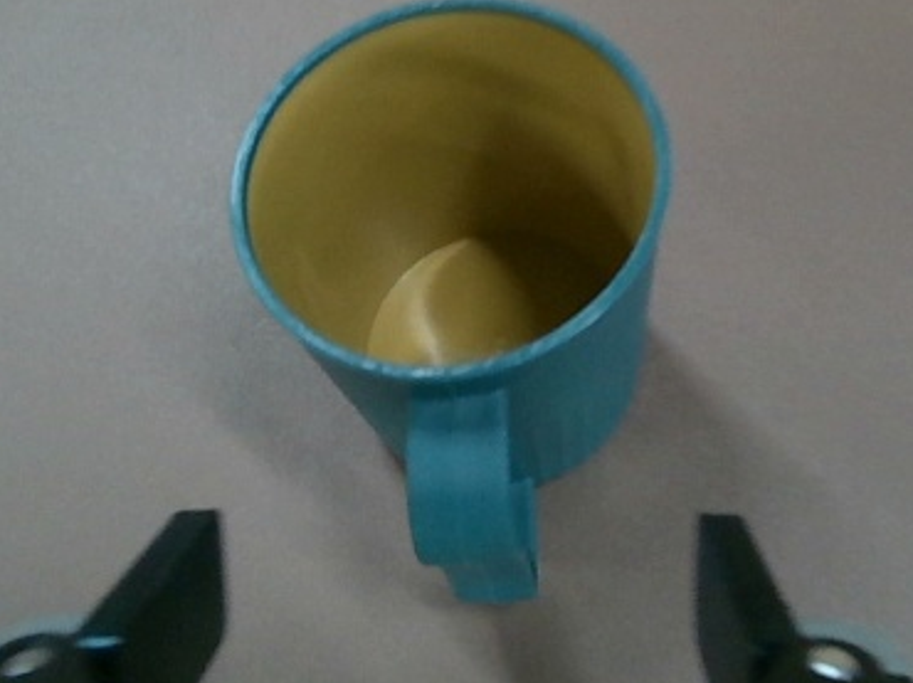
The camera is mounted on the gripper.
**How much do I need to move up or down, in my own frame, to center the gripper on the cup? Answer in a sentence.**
In the end effector frame, the vertical misalignment between the approach axis and the cup is 4.8 cm up.

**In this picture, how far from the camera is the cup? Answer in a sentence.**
The photo places the cup at a depth of 27.1 cm.

